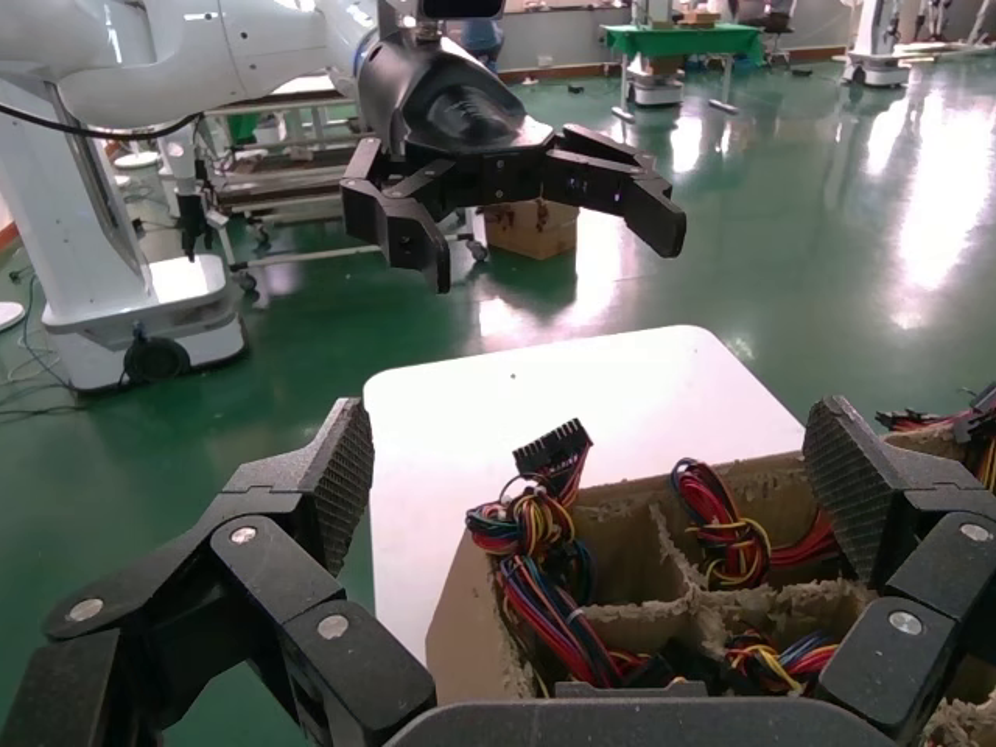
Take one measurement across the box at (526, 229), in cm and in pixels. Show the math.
Real span ≈ 42.1 cm
Edges: (484, 229), (575, 229)
Apparent span = 575 - 484 = 91 px
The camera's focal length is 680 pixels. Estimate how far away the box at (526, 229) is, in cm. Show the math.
Distance from the camera = focal length · real span / apparent span = 680 · 42.1 / 91 = 314.6 cm
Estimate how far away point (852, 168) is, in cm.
416.5
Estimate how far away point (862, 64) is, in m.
6.397
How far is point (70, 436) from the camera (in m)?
2.124
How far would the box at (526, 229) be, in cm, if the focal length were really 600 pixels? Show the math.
Distance from the camera = focal length · real span / apparent span = 600 · 42.1 / 91 = 277.6 cm
